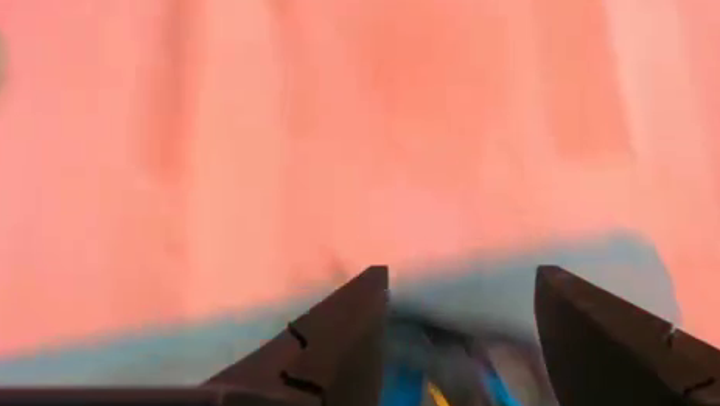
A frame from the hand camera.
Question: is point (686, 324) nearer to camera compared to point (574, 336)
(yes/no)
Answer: No

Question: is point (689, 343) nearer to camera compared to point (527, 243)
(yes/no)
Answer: Yes

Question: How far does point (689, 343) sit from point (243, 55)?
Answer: Straight-line distance, point (243, 55) to point (689, 343): 249 mm.

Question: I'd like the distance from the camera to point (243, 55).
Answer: The range from the camera to point (243, 55) is 270 mm.

